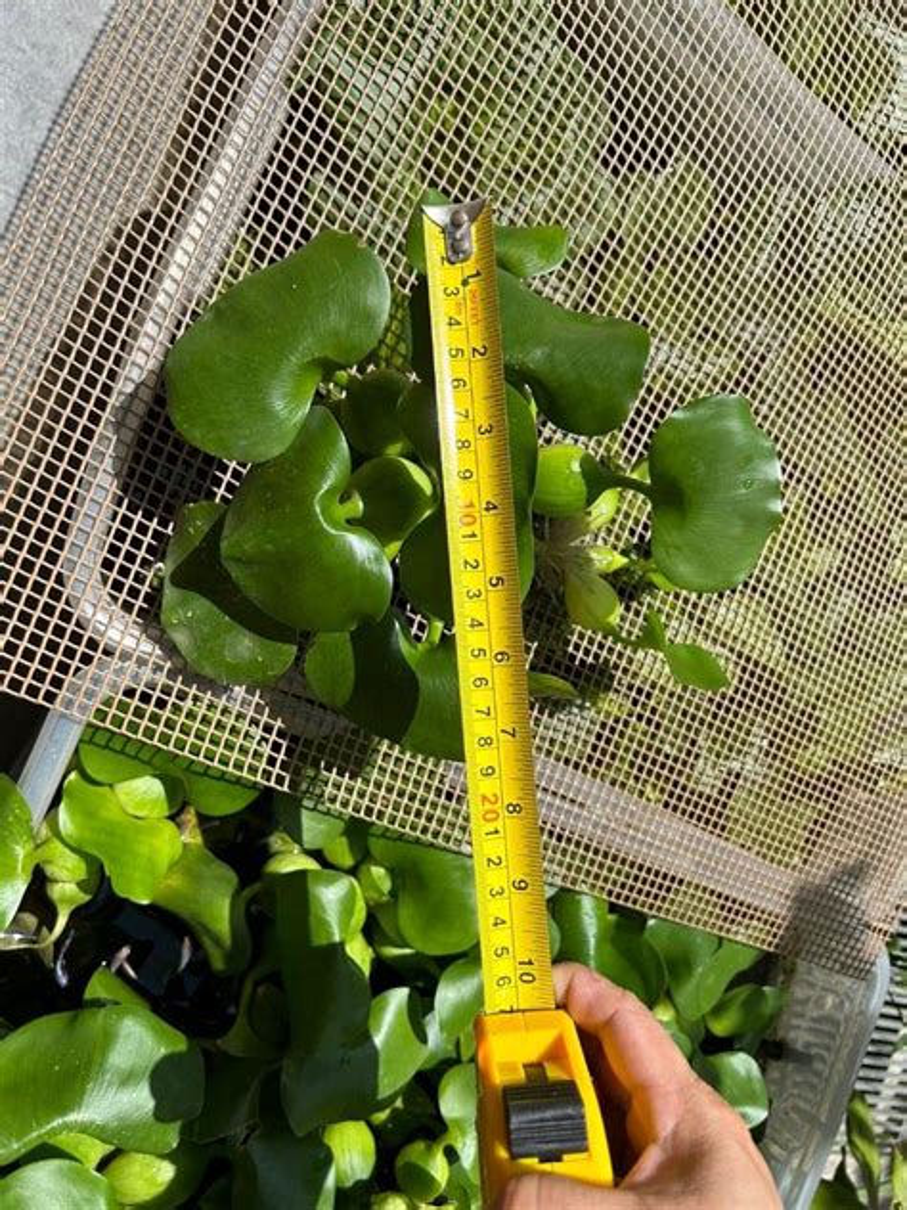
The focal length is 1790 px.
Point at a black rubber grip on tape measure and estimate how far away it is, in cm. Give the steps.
Pixel: (544, 1120)
Edge pixels: (504, 1092), (586, 1149)
Apparent size = √((586 − 504)² + (1149 − 1092)²) = 100 px
Actual size ≈ 2.8 cm
Distance = focal length × actual size ÷ apparent size = 1790 × 2.8 ÷ 100 = 50.1 cm
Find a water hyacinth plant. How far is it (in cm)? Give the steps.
Pixel: (385, 496)
Edge pixels: (190, 508), (775, 491)
Apparent size = √((775 − 190)² + (508 − 491)²) = 585 px
Actual size ≈ 18.9 cm
Distance = focal length × actual size ÷ apparent size = 1790 × 18.9 ÷ 585 = 57.8 cm
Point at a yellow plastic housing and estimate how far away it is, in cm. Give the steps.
Pixel: (508, 1069)
Edge pixels: (517, 1013), (548, 1172)
Apparent size = √((548 − 517)² + (1172 − 1013)²) = 162 px
Actual size ≈ 4.7 cm
Distance = focal length × actual size ÷ apparent size = 1790 × 4.7 ÷ 162 = 51.9 cm
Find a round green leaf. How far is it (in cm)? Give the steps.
Pixel: (324, 1000)
Edge pixels: (316, 870), (331, 1120)
Apparent size = √((331 − 316)² + (1120 − 870)²) = 250 px
Actual size ≈ 9.3 cm
Distance = focal length × actual size ÷ apparent size = 1790 × 9.3 ÷ 250 = 66.6 cm
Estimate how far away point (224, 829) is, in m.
0.719
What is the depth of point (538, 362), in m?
0.573
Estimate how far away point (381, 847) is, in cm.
69.7
